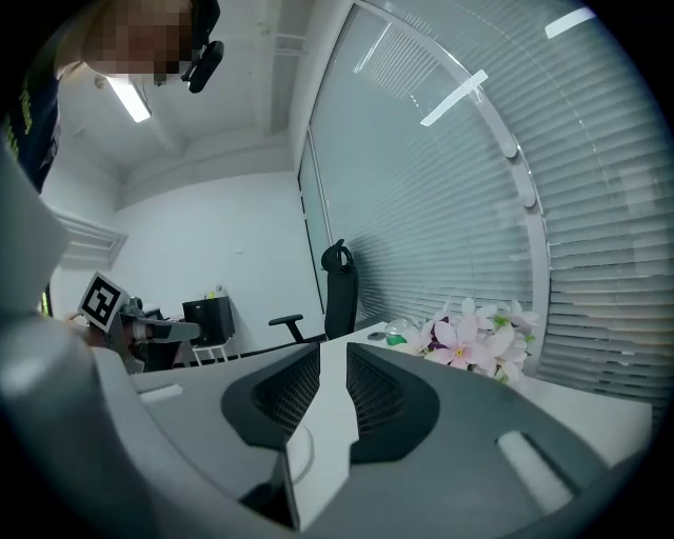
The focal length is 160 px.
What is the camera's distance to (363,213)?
750mm

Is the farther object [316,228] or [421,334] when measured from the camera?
[316,228]

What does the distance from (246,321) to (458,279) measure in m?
2.178

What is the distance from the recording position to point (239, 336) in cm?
176.5

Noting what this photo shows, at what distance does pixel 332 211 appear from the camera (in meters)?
1.113

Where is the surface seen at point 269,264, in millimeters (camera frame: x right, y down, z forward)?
(-877, -23, 1941)

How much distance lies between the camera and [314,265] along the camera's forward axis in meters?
2.091

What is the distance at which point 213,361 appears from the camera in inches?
63.51

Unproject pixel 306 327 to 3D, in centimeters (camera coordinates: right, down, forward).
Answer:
(-41.6, 83.5, 205.8)

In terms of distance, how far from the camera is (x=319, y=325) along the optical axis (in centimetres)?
210.8

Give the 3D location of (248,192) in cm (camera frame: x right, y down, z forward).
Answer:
(-121.3, -101.0, 187.3)

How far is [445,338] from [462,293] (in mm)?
310

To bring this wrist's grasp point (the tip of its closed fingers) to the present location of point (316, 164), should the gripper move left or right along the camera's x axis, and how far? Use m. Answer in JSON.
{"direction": "left", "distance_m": 0.171}

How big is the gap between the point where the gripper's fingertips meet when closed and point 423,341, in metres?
0.137

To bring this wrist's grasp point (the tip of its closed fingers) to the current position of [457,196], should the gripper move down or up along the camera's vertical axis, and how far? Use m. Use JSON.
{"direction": "up", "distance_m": 0.231}

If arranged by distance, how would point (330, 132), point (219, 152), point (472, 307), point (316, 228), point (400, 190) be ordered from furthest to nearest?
point (219, 152) → point (316, 228) → point (330, 132) → point (400, 190) → point (472, 307)

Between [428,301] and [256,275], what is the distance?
1932mm

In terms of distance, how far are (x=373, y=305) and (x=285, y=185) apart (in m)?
2.033

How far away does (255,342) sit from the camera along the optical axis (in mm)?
1829

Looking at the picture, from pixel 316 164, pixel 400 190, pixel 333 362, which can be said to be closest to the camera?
pixel 333 362

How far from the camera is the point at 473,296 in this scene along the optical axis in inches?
13.19

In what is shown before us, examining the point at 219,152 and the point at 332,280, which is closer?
the point at 332,280

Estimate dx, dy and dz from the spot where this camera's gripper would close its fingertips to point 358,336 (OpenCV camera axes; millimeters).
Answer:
(85, 207, 455)

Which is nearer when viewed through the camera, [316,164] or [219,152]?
[316,164]

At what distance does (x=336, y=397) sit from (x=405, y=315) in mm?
430

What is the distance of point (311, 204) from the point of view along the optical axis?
1629 mm

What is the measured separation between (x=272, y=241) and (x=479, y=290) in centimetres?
207.4
